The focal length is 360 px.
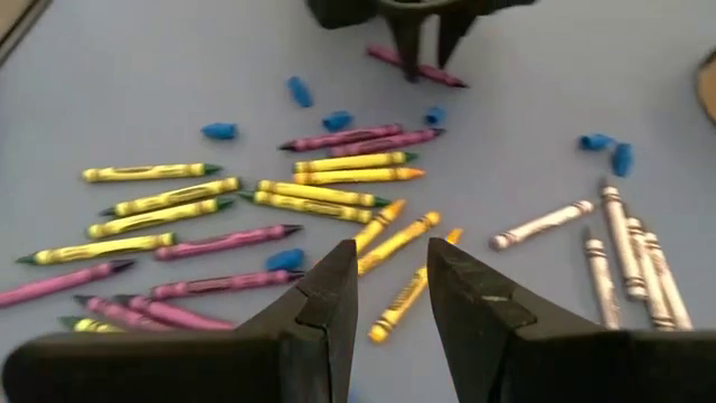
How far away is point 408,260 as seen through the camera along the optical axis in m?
0.236

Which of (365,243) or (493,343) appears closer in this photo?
(493,343)

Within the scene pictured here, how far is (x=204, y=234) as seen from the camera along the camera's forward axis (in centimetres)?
23.6

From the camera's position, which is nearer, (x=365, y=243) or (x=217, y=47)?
(x=365, y=243)

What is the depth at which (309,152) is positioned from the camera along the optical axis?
0.267 metres

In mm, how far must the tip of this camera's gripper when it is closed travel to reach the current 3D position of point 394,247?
127

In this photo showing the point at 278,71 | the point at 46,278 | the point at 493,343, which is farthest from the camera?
the point at 278,71

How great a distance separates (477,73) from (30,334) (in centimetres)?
35.9

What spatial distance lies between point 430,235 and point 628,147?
0.172 meters

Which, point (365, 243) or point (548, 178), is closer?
point (365, 243)

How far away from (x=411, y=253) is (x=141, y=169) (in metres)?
0.192

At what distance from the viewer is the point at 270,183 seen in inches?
9.77

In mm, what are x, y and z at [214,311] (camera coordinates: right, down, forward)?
(-87, 67, 216)

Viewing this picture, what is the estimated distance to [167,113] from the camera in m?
0.276

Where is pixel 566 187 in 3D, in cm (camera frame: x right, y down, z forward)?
(15.3, -0.9, 26.7)

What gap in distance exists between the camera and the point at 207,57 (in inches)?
11.92

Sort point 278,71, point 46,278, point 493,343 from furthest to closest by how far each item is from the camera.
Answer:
point 278,71, point 46,278, point 493,343

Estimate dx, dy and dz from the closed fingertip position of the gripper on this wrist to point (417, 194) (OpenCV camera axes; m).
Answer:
(0.031, -0.023, 0.148)

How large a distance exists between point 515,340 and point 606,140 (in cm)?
28.6

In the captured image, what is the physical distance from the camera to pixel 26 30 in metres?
0.305

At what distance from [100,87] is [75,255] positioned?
5.52 inches

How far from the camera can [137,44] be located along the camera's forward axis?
0.305 meters

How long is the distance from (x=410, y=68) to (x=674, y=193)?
0.720 feet

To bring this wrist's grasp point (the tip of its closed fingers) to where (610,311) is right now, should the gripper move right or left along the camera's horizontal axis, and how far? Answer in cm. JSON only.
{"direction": "right", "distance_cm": 14.5}

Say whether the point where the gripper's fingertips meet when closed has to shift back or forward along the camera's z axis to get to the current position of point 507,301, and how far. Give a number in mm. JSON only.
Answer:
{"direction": "back", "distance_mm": 41}

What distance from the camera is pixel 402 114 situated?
11.33 inches

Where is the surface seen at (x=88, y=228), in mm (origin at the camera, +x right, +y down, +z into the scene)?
(-175, 19, 233)
